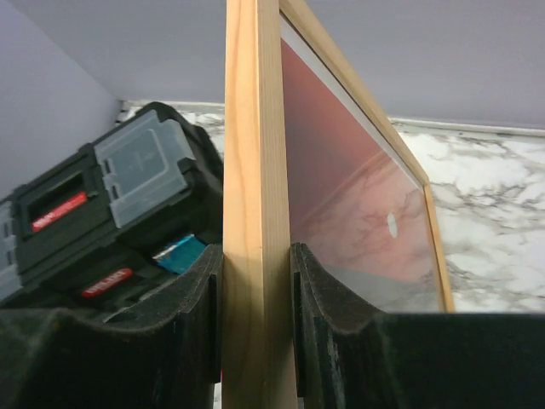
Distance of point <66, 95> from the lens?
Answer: 69.9 centimetres
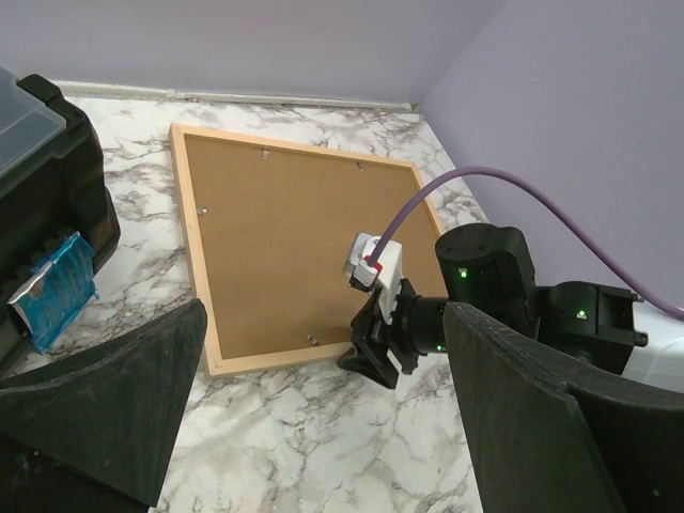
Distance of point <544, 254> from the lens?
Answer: 81.0 centimetres
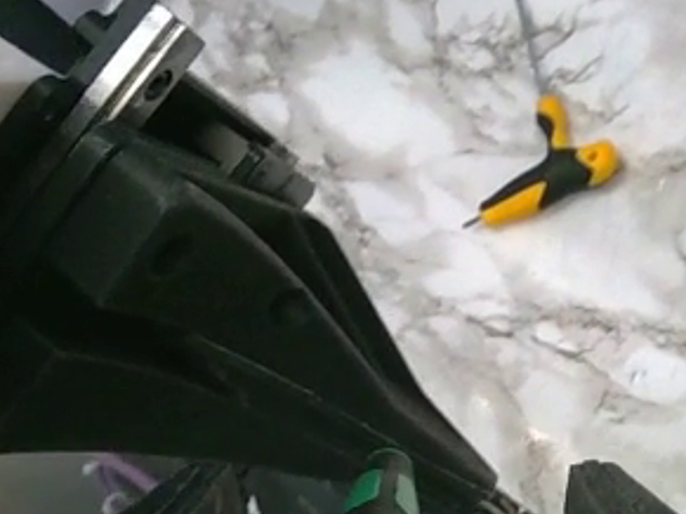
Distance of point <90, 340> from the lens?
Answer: 14.8 centimetres
